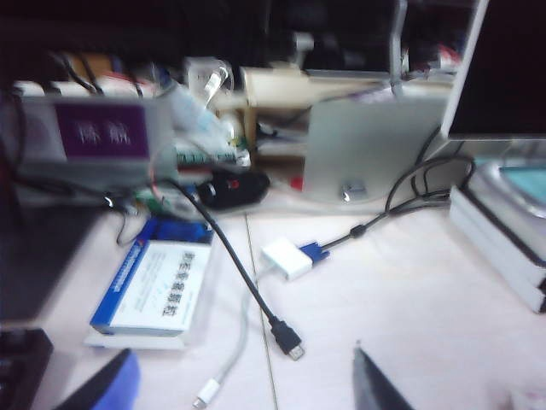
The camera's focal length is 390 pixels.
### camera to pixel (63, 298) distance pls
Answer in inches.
16.6 in.

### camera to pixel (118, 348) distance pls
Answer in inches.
14.6 in.

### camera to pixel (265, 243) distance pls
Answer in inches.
20.8 in.

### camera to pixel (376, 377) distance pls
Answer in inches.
3.4 in.

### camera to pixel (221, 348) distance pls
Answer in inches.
14.9 in.

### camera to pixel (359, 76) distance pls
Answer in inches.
31.2 in.

